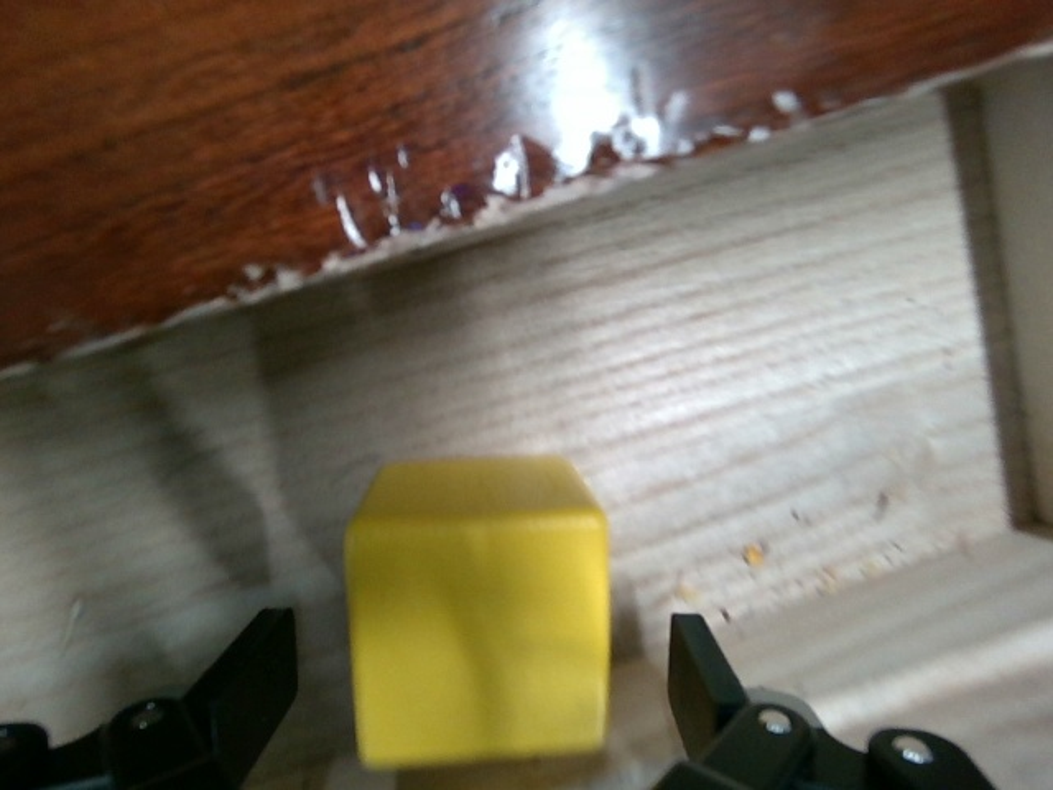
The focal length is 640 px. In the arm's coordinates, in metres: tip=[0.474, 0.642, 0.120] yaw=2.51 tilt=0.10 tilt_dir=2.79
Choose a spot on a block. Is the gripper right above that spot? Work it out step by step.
Block: pixel (479, 608)
Where the gripper would land: (488, 629)
Offset right in the image ≈ -0.003 m
Offset up in the image ≈ 0.024 m
Image right, in the arm's axes = (cos(yaw), sin(yaw)) = (cos(2.51), sin(2.51)) = (-0.807, 0.590)
Image up, in the arm's axes = (-sin(yaw), cos(yaw)) = (-0.590, -0.807)
Move = offset right × image right + offset up × image up = -0.003 × (-0.807, 0.590) + 0.024 × (-0.590, -0.807) = (-0.012, -0.021) m
Target = tip + move = (0.474, 0.642) + (-0.012, -0.021) = (0.462, 0.621) m
Length of the move = √((-0.012)² + (-0.021)²) = 0.024 m
Lined up (within 0.02 m)? 0.024 ≥ 0.02, so no
